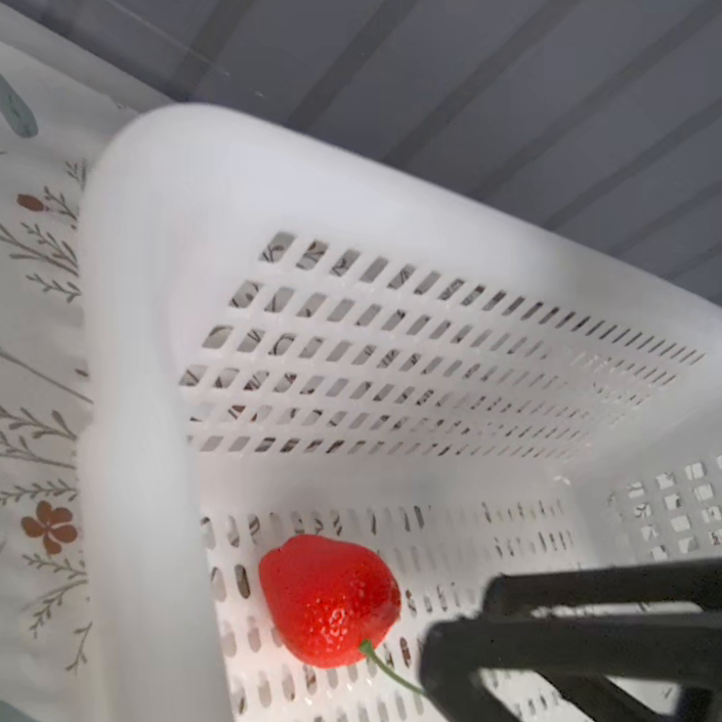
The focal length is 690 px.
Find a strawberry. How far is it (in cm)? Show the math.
Pixel: (326, 581)
Endpoints: (274, 624), (387, 567)
Apparent span = sqrt((387 - 274)^2 + (624 - 567)^2) = 127 px
True span: about 3.8 cm
Depth = focal length * true span / apparent span = 690 * 3.8 / 127 = 20.6 cm
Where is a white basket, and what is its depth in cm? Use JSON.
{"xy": [374, 368], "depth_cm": 20.9}
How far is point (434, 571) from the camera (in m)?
0.283
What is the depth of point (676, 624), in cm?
12.6
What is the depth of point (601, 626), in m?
0.135
